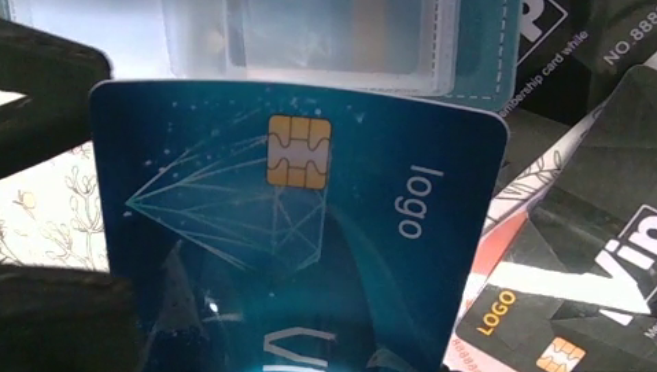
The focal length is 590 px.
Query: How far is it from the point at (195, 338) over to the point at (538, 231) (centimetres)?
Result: around 10.1cm
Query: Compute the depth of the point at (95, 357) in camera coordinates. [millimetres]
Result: around 68mm
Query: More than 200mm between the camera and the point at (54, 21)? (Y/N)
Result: N
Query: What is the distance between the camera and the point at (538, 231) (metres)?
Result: around 0.158m
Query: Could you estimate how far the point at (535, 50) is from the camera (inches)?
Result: around 5.8in
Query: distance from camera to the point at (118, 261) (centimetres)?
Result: around 8.2cm
